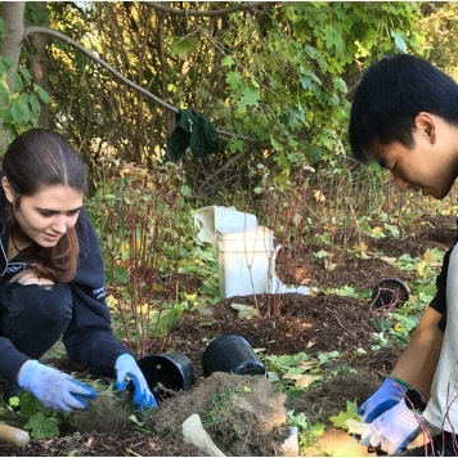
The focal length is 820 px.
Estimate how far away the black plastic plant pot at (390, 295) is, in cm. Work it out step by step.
Endpoints: (371, 294), (409, 294)
Actual size ≈ 18.9 cm
Size in the image = 409 - 371 = 38 px
Distance = focal length * actual size / size in the image = 820 * 18.9 / 38 = 407.8 cm
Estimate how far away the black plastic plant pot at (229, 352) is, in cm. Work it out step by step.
Endpoints: (201, 367), (265, 366)
Actual size ≈ 22.3 cm
Size in the image = sqrt((265 - 201)^2 + (367 - 366)^2) = 64 px
Distance = focal length * actual size / size in the image = 820 * 22.3 / 64 = 285.7 cm
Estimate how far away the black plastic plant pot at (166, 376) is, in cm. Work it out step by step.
Endpoints: (146, 381), (192, 362)
Actual size ≈ 16.7 cm
Size in the image = sqrt((192 - 146)^2 + (381 - 362)^2) = 50 px
Distance = focal length * actual size / size in the image = 820 * 16.7 / 50 = 273.9 cm
